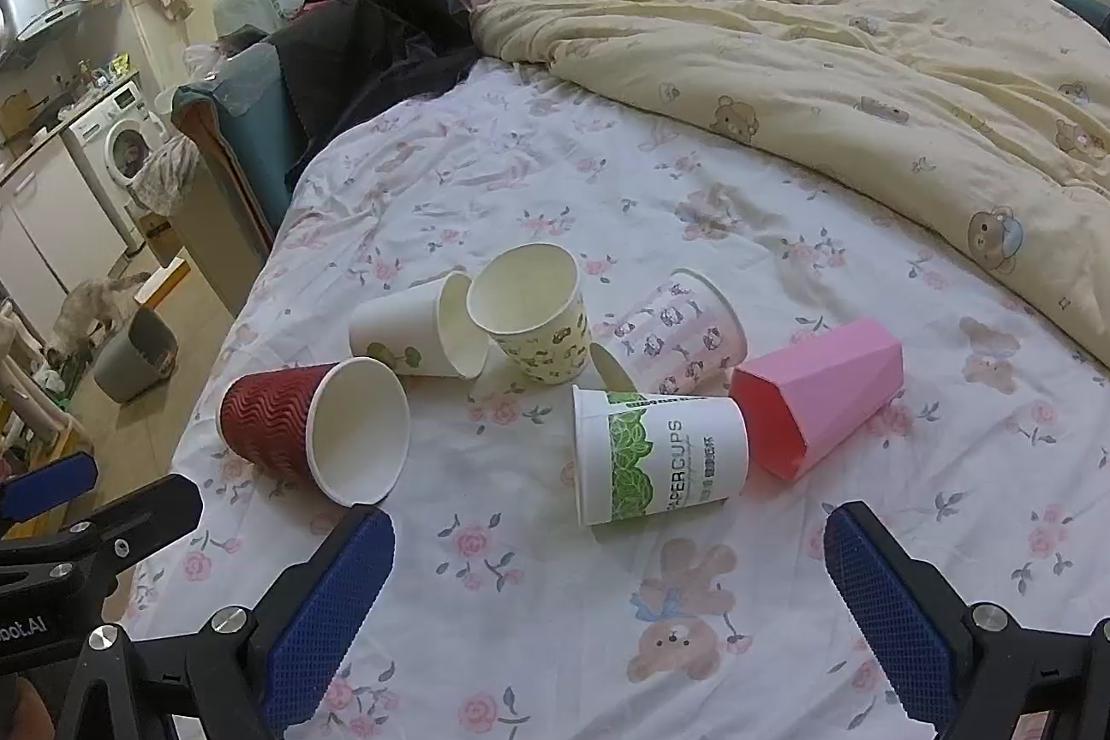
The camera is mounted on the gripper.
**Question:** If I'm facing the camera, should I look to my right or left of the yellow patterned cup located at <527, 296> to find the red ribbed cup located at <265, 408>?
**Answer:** right

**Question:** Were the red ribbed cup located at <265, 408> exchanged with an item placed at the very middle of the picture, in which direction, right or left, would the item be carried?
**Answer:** left

